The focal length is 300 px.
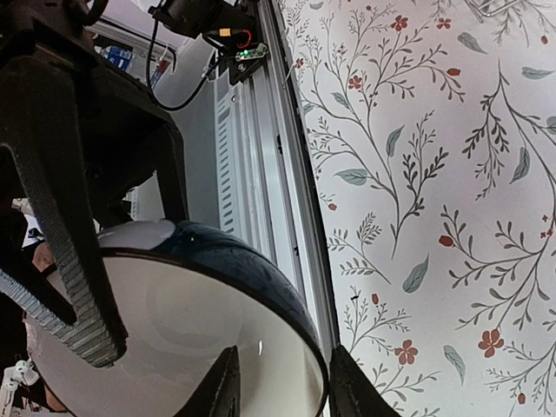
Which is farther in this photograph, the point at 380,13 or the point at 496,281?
the point at 380,13

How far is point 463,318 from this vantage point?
16.3cm

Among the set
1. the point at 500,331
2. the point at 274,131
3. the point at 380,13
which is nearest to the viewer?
the point at 500,331

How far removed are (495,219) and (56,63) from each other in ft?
0.771

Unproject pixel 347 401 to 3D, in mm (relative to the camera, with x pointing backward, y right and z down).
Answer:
(-64, 18, 51)

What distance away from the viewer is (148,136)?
0.393 feet

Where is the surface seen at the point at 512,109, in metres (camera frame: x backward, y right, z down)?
(-0.156, 0.165, -0.068)

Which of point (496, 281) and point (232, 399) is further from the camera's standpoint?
point (496, 281)

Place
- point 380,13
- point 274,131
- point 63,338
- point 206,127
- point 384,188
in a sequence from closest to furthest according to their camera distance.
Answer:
point 63,338
point 384,188
point 380,13
point 274,131
point 206,127

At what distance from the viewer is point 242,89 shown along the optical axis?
39.0 cm

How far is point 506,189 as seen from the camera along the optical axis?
15.6 cm

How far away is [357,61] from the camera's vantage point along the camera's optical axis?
261 millimetres

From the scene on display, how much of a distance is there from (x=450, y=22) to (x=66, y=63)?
274 millimetres

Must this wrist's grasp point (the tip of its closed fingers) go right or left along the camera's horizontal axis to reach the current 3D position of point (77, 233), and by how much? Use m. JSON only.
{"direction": "left", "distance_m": 0.049}

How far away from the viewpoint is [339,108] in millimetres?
268

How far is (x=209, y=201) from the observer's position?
396mm

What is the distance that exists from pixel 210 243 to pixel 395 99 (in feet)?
0.691

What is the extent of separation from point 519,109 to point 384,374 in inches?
8.64

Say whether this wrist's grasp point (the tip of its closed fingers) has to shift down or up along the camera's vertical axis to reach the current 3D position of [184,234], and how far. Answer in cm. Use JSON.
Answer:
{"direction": "up", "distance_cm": 4.4}

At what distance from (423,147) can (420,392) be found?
183mm

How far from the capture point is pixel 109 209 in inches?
4.98

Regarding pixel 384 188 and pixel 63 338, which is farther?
pixel 384 188

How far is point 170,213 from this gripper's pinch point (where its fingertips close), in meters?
0.072

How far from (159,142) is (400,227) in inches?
6.85

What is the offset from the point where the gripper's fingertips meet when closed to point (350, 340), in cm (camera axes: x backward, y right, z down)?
(-12.6, 5.7, 5.6)

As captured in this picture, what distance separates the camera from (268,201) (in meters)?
0.316

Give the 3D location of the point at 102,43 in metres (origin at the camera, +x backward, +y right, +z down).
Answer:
(-0.616, -0.474, -0.441)
